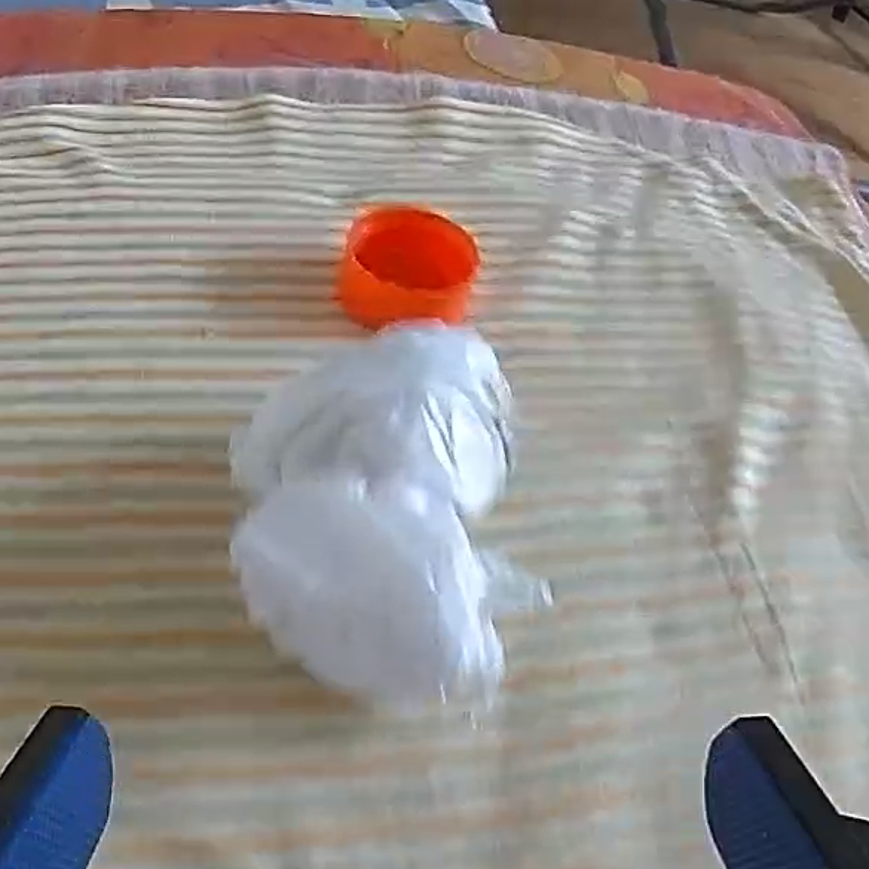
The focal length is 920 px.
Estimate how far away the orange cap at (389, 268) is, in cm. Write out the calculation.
Actual size ≈ 4.9 cm
Edges: (337, 268), (479, 268)
Apparent size = 479 - 337 = 142 px
Distance = focal length * actual size / apparent size = 920 * 4.9 / 142 = 31.7 cm
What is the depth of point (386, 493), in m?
0.203
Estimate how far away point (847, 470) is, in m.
0.307
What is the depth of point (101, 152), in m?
0.343
